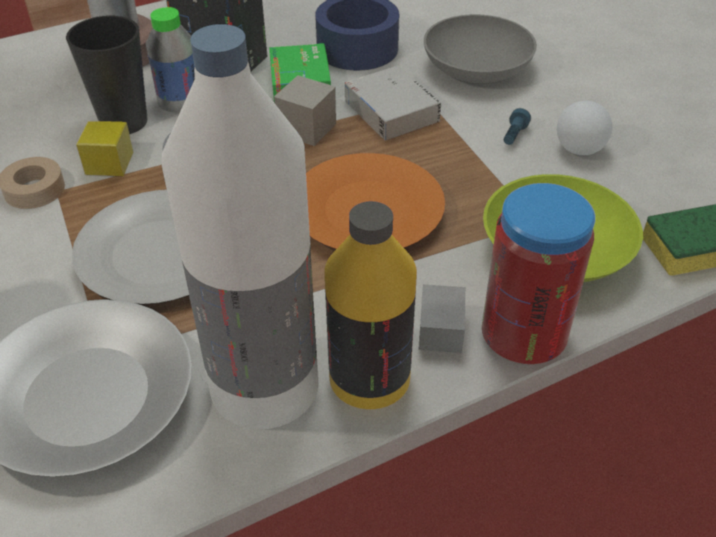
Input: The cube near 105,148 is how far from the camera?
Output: ~85.0 centimetres
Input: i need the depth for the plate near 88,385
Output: ~67.7 centimetres
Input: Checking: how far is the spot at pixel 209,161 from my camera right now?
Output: ~48.3 centimetres
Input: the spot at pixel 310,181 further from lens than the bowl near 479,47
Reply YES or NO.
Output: NO
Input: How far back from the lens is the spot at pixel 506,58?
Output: ~102.8 centimetres
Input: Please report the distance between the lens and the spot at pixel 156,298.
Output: ~73.1 centimetres
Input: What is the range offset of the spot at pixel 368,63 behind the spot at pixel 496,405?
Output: ~32.2 centimetres
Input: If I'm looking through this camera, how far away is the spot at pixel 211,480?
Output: ~62.0 centimetres
